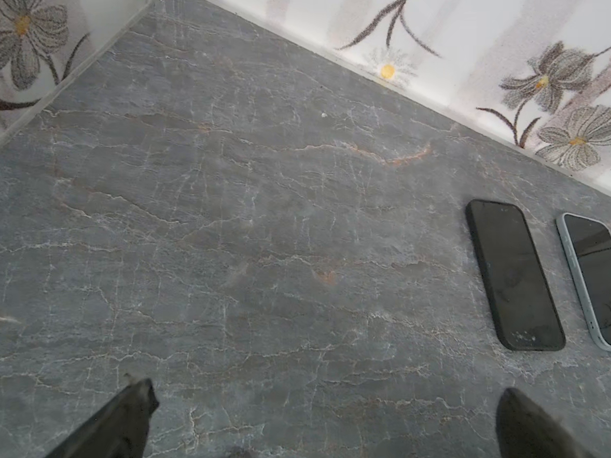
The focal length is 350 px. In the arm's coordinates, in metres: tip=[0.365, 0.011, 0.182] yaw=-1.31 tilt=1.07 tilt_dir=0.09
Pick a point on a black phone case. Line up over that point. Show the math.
Black phone case: pixel (471, 221)
Going straight down, the gripper lands at: (240, 428)
Gap right in the image ~ 0.227 m
Gap up in the image ~ 0.183 m
Image right, in the arm's axes = (cos(yaw), sin(yaw)) = (cos(-1.31), sin(-1.31)) = (0.258, -0.966)
Image up, in the arm's axes = (-sin(yaw), cos(yaw)) = (0.966, 0.258)
Move = gap right * image right + gap up * image up = 0.227 * (0.258, -0.966) + 0.183 * (0.966, 0.258) = (0.235, -0.172) m
Goal = tip + move = (0.365, 0.011) + (0.235, -0.172) = (0.600, -0.161) m
Distance to move = sqrt(0.235**2 + (-0.172)**2) = 0.291 m
Lined up before moving (within 0.02 m)? 0.291 >= 0.02, so no
